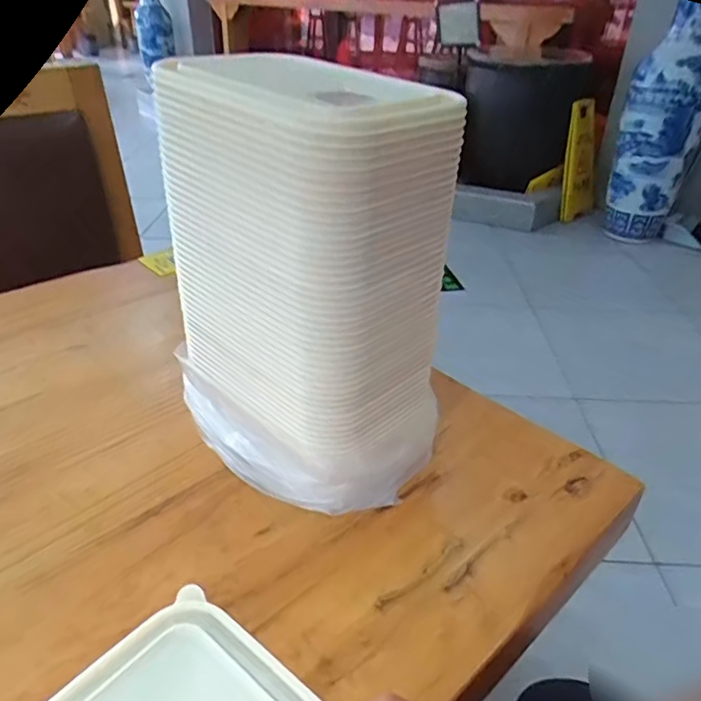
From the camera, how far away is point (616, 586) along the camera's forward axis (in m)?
1.379

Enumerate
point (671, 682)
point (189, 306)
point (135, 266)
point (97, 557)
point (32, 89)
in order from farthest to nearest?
point (671, 682)
point (32, 89)
point (135, 266)
point (189, 306)
point (97, 557)

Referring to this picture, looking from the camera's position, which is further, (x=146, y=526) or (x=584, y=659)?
(x=584, y=659)

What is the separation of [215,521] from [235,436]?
69 millimetres

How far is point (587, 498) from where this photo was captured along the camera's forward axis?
0.452 metres

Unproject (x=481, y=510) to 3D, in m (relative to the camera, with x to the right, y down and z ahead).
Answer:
(0.103, 0.126, 0.443)

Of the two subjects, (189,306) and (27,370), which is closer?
(189,306)

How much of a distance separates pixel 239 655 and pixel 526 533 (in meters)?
0.220

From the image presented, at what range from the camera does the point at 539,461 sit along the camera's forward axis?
488 millimetres

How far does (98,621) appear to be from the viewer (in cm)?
35.5

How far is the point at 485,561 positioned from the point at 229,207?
1.020 feet

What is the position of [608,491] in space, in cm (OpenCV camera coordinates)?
(20.9, 11.4, 45.9)

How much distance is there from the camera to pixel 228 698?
0.311 m

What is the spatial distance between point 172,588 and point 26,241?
1.121m

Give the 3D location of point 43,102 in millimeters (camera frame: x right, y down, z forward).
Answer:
(-560, -453, 1033)

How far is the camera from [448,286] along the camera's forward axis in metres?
2.727

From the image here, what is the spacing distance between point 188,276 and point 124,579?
22.8cm

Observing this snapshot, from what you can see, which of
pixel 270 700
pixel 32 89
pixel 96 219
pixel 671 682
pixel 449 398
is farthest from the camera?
pixel 671 682

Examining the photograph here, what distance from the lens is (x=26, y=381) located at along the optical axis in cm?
57.0

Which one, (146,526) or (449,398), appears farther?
(449,398)

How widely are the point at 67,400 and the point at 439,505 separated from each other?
36.7 centimetres

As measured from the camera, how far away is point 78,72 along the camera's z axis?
1.054 meters

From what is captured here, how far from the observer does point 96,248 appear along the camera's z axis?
4.051 ft
